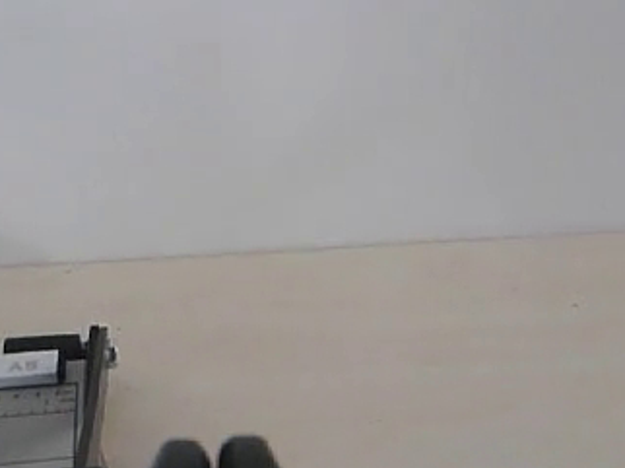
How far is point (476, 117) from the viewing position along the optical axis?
60.2 centimetres

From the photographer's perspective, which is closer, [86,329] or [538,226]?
[86,329]

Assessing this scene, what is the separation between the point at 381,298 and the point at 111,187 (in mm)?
183

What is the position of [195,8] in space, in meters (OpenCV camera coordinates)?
(-0.066, -0.126, 0.533)

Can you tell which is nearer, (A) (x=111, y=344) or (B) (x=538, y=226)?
(A) (x=111, y=344)

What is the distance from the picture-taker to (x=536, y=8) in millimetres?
564

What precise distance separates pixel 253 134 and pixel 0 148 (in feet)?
0.506

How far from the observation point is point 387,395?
529 mm

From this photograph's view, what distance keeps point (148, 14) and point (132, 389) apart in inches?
8.26

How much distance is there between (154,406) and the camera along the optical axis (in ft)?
1.690

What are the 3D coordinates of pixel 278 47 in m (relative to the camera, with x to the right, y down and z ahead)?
(-0.020, -0.107, 0.555)

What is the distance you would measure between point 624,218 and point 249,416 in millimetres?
304

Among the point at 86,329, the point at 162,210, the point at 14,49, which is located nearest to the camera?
the point at 14,49

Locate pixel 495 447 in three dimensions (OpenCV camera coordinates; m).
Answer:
(0.093, 0.109, 0.500)

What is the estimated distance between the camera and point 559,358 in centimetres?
55.9

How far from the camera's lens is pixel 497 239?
660 mm

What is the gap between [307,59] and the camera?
22.11 inches

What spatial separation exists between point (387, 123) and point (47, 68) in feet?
0.678

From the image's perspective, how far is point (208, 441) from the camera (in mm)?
495

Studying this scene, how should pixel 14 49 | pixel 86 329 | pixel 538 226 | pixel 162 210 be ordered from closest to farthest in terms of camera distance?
pixel 14 49
pixel 86 329
pixel 162 210
pixel 538 226

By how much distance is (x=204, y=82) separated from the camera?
1.842ft

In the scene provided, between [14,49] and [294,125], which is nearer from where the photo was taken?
[14,49]

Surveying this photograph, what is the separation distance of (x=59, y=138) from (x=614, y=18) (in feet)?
1.087
